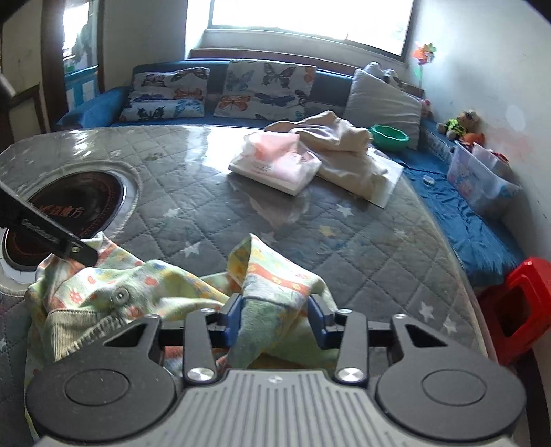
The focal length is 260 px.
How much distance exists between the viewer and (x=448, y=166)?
4.332ft

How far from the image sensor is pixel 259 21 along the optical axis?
6.094 ft

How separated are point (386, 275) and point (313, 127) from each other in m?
0.342

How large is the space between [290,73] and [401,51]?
1.629 m

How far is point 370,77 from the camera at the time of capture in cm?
150.8

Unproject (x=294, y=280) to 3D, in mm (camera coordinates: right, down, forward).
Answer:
(12, 27, 165)

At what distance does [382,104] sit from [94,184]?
1.820 metres

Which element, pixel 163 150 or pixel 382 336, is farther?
pixel 163 150

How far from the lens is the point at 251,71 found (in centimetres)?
147.4

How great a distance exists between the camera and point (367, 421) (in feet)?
0.127

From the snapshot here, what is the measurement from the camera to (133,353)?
0.192ft

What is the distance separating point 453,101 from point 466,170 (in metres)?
0.823

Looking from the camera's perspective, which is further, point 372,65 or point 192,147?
point 372,65

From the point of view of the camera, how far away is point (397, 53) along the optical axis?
200.4 centimetres

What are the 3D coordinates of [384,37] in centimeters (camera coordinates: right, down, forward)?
(116.1, -213.5, 190.3)

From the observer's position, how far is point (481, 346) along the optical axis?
0.687 feet

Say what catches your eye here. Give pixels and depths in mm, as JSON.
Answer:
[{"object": "garment", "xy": [155, 285], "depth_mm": 162}, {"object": "blue sofa", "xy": [103, 110], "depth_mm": 1239}]

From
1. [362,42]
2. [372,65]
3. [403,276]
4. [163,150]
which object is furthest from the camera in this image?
[362,42]
